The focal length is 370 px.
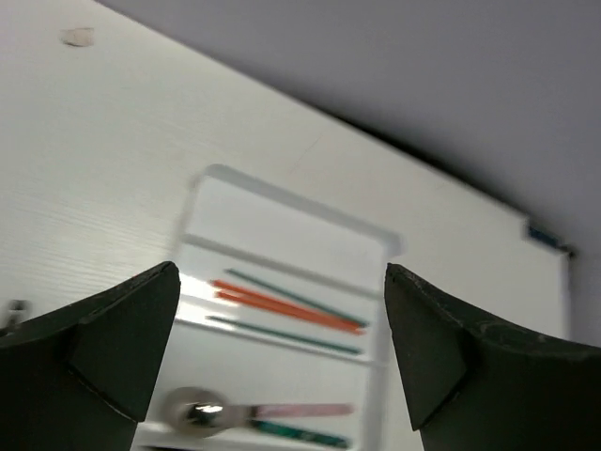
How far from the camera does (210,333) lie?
0.369m

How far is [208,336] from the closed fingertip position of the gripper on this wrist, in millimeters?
249

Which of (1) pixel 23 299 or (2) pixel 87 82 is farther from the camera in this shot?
(2) pixel 87 82

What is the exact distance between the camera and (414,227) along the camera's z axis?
51.0 cm

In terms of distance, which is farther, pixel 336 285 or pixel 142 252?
pixel 336 285

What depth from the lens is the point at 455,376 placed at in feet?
0.270

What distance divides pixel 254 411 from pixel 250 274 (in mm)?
136

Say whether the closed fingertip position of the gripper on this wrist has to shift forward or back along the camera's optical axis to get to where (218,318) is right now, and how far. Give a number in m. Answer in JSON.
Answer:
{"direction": "forward", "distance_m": 0.225}

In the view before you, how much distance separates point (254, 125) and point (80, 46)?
0.196 m

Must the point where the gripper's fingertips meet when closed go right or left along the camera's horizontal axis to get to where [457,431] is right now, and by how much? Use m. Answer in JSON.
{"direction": "right", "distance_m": 0.042}

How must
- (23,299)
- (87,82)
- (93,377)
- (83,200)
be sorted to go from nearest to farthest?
(93,377) < (23,299) < (83,200) < (87,82)

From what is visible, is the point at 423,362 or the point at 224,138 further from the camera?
the point at 224,138

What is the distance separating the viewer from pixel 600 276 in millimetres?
674

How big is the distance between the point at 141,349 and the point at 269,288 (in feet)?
0.958

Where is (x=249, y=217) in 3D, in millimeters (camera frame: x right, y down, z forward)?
(-49, -13, 412)

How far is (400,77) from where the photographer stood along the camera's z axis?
1.404 ft

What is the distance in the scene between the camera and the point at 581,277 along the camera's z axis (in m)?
0.650

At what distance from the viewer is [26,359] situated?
6.6 cm

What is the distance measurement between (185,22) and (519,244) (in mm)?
584

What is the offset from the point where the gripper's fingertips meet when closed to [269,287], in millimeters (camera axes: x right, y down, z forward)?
(-20, 47, 255)

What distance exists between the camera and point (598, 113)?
0.410 metres

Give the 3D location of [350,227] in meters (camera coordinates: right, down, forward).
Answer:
(0.072, -0.002, 0.464)

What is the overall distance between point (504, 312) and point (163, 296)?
0.566 meters

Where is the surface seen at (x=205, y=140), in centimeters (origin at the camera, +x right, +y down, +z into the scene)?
(-9.8, -9.9, 41.0)

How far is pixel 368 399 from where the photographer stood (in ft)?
1.397

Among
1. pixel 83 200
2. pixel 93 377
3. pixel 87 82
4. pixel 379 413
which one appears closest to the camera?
pixel 93 377

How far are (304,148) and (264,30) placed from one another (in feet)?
0.459
